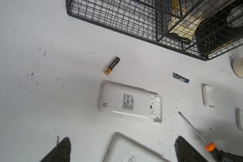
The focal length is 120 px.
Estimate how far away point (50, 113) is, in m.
0.189
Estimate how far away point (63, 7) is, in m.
0.256
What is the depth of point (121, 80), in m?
0.248
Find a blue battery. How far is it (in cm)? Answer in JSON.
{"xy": [181, 78], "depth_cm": 29.6}
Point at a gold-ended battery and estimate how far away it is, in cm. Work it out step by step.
Location: (112, 66)
Endpoints: (105, 74), (119, 58)
Apparent size = √((119 - 105)² + (74 - 58)²) = 21 px
Physical size ≈ 4.4 cm
Depth = focal length · physical size / apparent size = 120 · 4.4 / 21 = 25.1 cm
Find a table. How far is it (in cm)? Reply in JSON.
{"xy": [8, 80], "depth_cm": 18.4}
